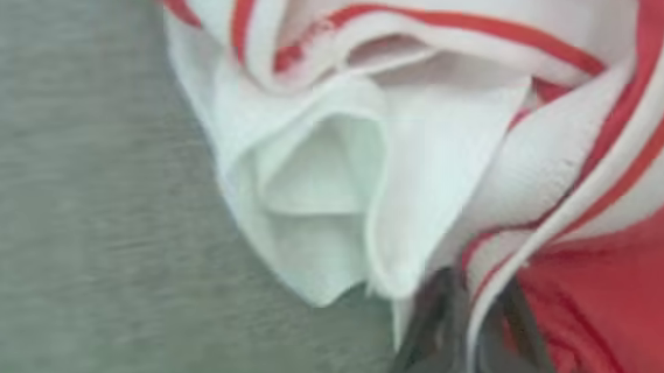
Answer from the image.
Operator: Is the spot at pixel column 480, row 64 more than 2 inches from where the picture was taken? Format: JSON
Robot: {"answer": true}
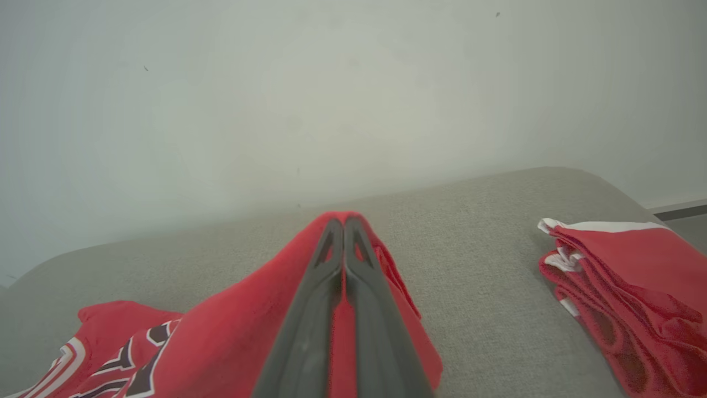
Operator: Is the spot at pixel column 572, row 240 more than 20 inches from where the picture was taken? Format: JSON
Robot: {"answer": false}
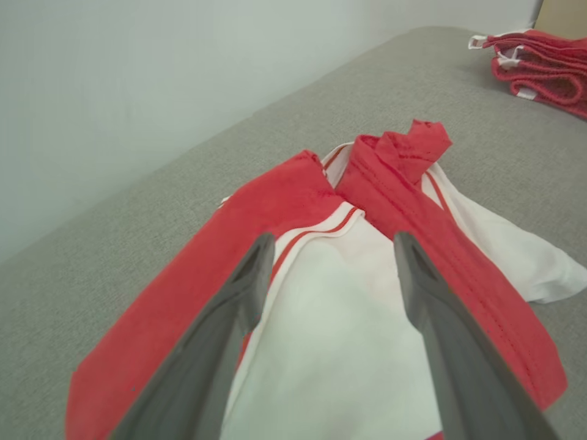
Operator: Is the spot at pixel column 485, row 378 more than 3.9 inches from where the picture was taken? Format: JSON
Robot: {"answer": false}
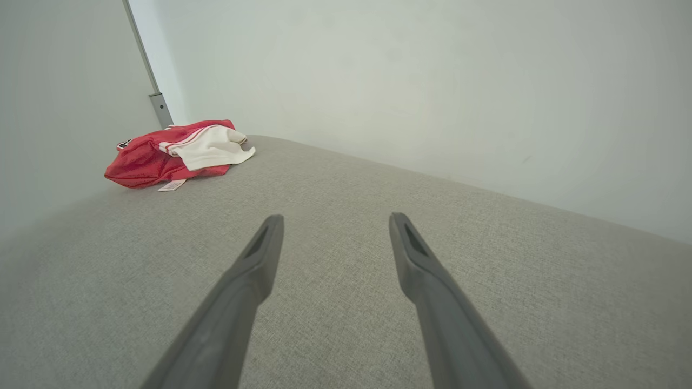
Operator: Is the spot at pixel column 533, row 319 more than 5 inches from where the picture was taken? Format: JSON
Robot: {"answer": true}
